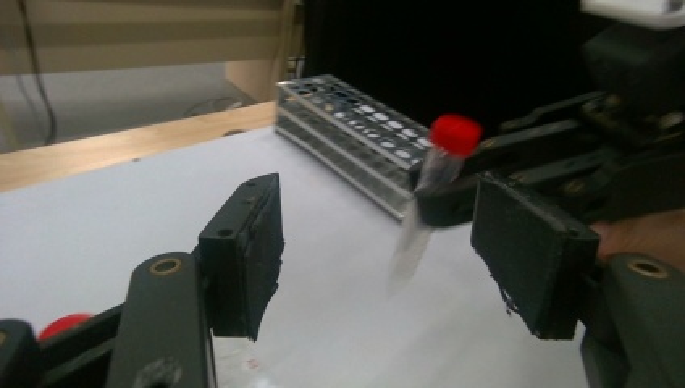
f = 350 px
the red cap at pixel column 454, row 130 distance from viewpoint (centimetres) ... 15.9
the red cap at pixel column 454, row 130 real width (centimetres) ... 2.2
